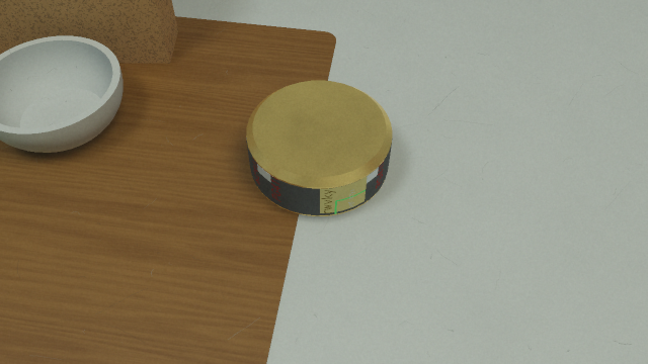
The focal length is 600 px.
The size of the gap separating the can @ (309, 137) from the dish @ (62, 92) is 0.086 metres.
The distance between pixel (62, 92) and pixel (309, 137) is 0.186 metres.
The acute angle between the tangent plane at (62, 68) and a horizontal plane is 61°.
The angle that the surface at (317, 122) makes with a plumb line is 90°.
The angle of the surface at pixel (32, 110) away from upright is 89°.
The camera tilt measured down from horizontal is 52°.
